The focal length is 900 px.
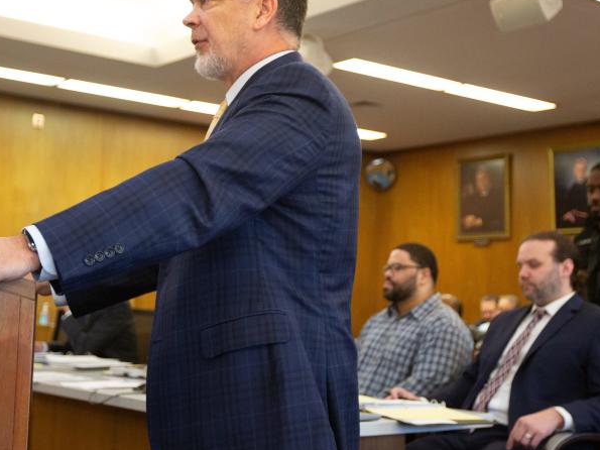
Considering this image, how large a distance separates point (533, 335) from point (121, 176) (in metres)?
6.62

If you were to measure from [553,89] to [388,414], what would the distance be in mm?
6124

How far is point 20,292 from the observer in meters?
1.03

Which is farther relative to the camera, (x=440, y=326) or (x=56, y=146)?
(x=56, y=146)

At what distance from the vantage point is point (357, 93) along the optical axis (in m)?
8.41

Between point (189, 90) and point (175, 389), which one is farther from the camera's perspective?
point (189, 90)

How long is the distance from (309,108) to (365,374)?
2.94 meters

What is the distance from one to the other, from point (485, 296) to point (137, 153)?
4120 millimetres

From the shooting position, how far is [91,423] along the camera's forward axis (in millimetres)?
3292

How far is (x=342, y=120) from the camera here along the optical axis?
1.38 metres

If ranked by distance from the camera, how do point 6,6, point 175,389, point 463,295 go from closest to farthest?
point 175,389 → point 6,6 → point 463,295

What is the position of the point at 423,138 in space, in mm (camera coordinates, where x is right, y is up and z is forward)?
(1456, 1024, 10760)

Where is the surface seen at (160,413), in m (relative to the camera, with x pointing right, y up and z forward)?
(-0.21, -0.28, 1.32)

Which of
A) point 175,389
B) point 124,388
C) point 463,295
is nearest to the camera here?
point 175,389

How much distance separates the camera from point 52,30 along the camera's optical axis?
270 inches

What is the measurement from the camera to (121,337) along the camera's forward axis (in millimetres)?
5520

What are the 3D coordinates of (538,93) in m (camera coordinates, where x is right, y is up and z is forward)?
(2.20, 1.21, 8.41)

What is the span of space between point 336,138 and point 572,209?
883 centimetres

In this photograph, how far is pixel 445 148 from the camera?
11.1m

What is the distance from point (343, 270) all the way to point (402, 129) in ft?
29.2

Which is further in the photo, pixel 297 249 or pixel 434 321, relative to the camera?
pixel 434 321

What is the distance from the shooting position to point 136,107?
30.1 ft

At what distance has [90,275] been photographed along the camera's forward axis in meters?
1.09
